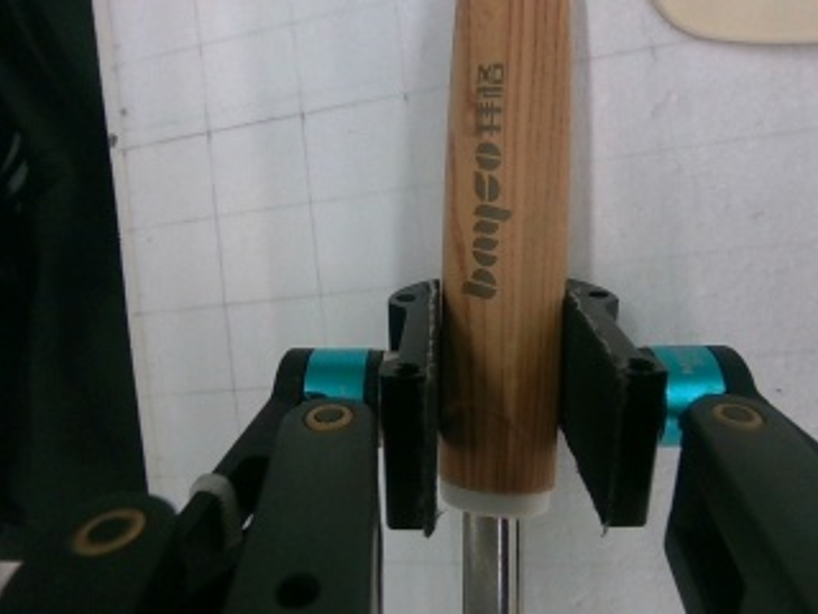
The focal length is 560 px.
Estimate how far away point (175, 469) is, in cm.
13.2
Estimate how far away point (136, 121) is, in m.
0.130
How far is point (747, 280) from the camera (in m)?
0.102
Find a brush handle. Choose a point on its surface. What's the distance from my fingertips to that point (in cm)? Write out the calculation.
Where the fingertips would meet: at (484, 338), depth ≈ 11.2 cm
Brush handle: at (509, 121), depth ≈ 8.3 cm
Forward = object depth - fingertip depth = 8.3 - 11.2 = -2.9 cm
Right of the fingertips ≈ 0.2 cm
Down from the fingertips ≈ -3.4 cm
Distance = √(forward² + right² + down²) = √((-2.9)² + 0.2² + (-3.4)²) = 4.5 cm
